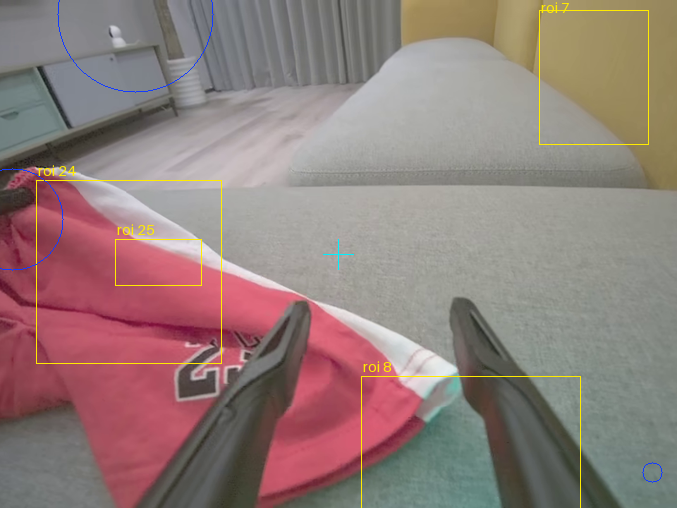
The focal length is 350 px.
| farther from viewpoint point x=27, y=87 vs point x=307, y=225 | Point x=27, y=87. |
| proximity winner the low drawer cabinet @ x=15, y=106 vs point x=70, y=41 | The low drawer cabinet @ x=15, y=106. |
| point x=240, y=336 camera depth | 0.5 ft. |
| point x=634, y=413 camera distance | 0.4 ft. |
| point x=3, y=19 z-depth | 6.7 ft. |
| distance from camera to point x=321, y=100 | 9.3 ft. |
